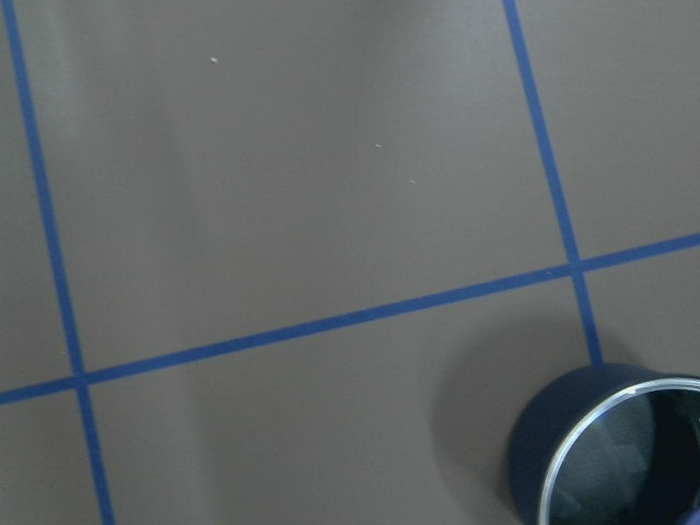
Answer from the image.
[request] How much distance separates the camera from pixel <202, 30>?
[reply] 409 millimeters
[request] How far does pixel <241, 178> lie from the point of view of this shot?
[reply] 407 millimeters
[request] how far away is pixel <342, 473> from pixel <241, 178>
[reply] 247 millimeters
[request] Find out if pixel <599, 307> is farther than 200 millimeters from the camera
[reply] yep
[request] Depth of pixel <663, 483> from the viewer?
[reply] 390 millimeters
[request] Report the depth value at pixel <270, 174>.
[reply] 407 millimeters
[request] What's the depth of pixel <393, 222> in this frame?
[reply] 407 millimeters
